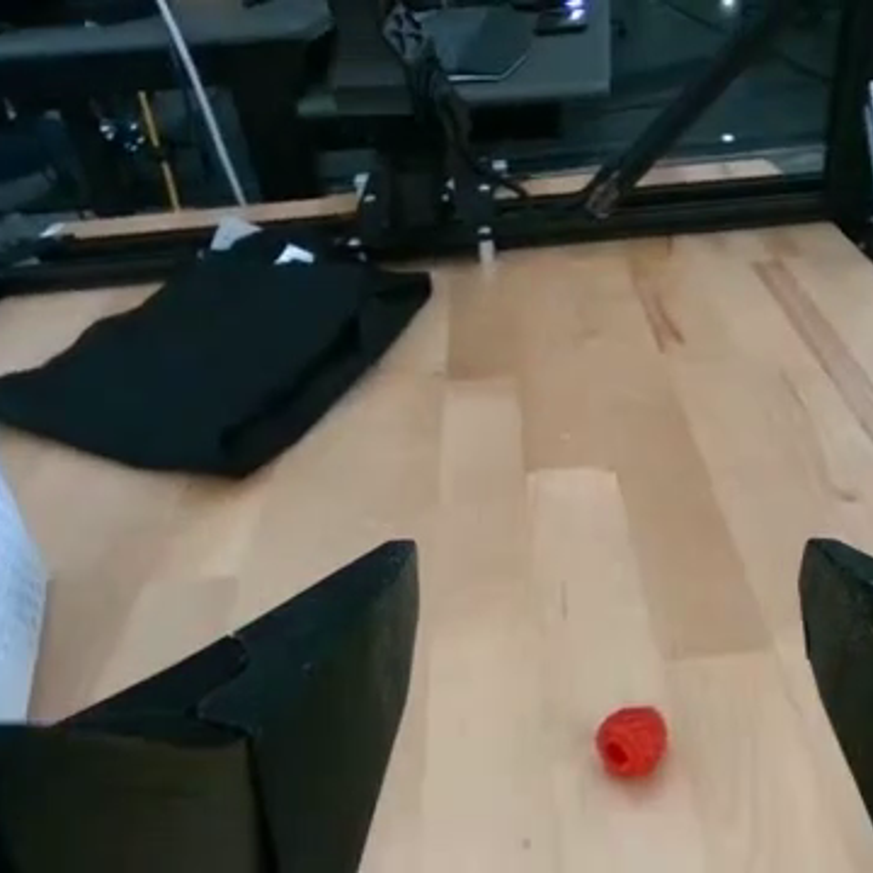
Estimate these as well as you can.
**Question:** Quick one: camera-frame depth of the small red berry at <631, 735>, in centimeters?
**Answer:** 27.1

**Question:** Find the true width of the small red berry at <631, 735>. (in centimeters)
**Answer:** 2.3

